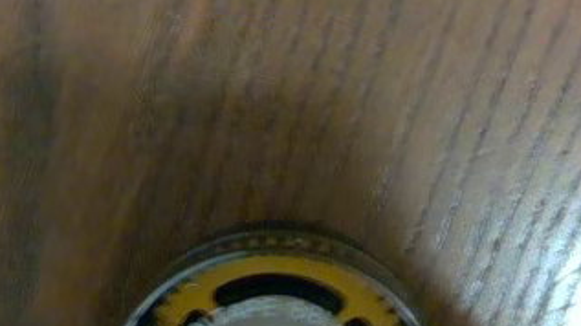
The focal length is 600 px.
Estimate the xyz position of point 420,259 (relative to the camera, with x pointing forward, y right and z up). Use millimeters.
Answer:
(92, 20, -15)

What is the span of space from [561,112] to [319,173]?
37mm

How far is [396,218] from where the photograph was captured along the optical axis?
92 mm

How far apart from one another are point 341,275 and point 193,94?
34 mm

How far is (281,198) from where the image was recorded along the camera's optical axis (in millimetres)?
91

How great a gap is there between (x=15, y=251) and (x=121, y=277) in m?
0.017

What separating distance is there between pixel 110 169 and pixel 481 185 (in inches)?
2.22

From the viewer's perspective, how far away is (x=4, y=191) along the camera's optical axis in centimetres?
9.1

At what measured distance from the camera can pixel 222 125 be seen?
0.295 feet

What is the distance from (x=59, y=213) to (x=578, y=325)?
0.274ft

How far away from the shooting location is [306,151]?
9.0 cm

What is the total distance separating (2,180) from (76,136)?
0.55 inches

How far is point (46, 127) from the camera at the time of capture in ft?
0.295

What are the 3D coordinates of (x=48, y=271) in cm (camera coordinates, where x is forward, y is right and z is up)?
(9.3, -3.9, -1.7)

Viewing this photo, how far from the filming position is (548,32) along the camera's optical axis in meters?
0.089

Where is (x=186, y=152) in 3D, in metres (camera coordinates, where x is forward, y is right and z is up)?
(0.090, -0.016, 0.001)

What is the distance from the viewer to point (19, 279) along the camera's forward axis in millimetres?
93

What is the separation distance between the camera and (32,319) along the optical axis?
0.093 m
